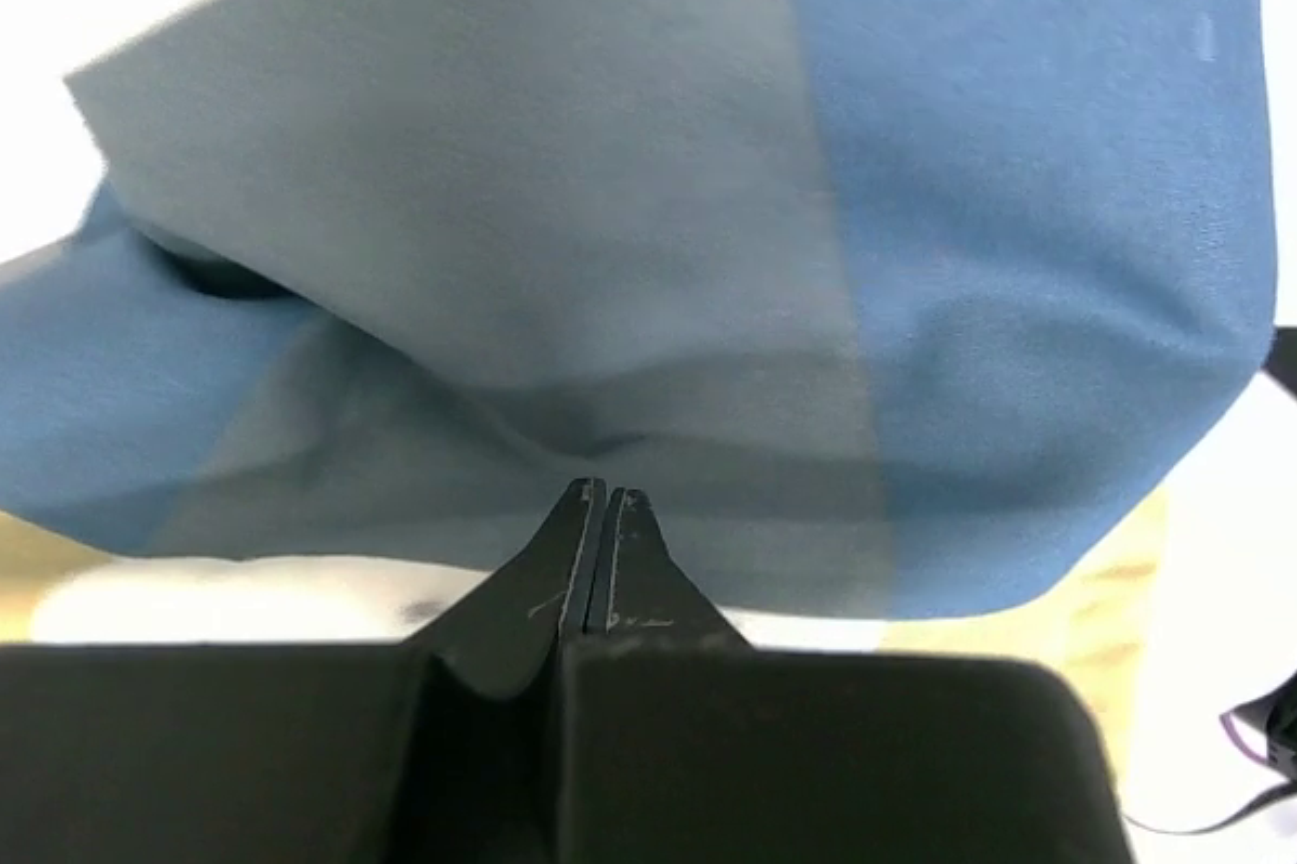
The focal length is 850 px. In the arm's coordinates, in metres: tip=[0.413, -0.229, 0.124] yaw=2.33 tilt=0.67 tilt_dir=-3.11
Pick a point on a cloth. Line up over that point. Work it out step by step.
Cloth: pixel (852, 250)
Spot straight below the gripper: (513, 414)
Gap right in the picture ≈ 0.068 m
Gap up in the picture ≈ 0.035 m
Picture right, in the arm's axes = (cos(yaw), sin(yaw)) = (cos(2.33), sin(2.33)) = (-0.688, 0.725)
Picture up, in the arm's axes = (-sin(yaw), cos(yaw)) = (-0.725, -0.688)
Move = gap right * picture right + gap up * picture up = 0.068 * (-0.688, 0.725) + 0.035 * (-0.725, -0.688) = (-0.072, 0.025) m
Target = tip + move = (0.413, -0.229) + (-0.072, 0.025) = (0.341, -0.204) m
Length of the move = sqrt((-0.072)^2 + 0.025^2) = 0.076 m
Lined up before the move (within 0.02 m)? 0.076 >= 0.02, so no
